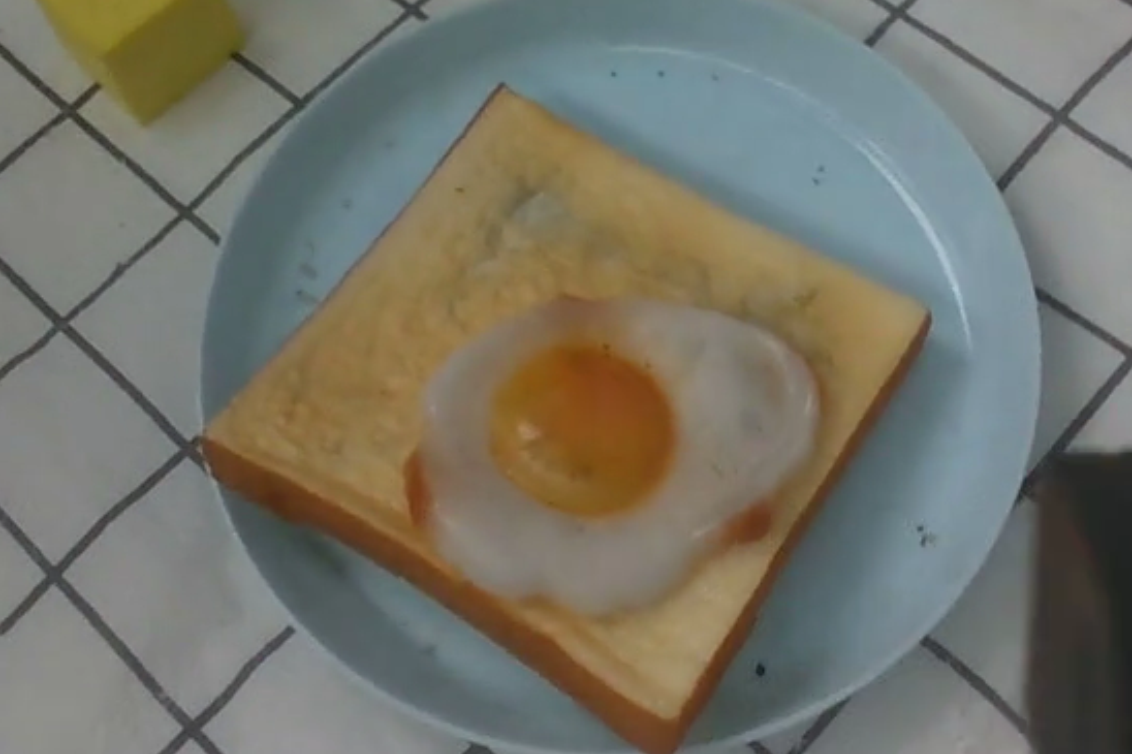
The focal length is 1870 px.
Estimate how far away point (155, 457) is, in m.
0.433
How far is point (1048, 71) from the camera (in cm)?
45.9
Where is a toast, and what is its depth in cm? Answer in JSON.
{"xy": [542, 215], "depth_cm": 43.0}
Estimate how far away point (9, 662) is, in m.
0.412
